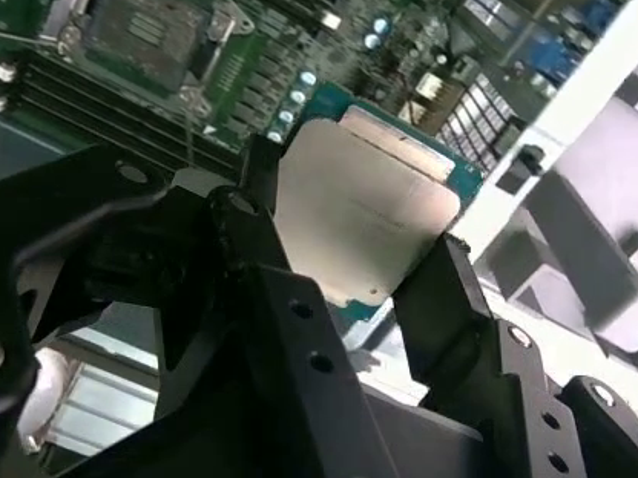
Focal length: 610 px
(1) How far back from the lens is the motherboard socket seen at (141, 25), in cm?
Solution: 33.6
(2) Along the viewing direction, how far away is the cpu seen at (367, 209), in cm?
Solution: 14.7
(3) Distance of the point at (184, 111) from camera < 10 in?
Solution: No.
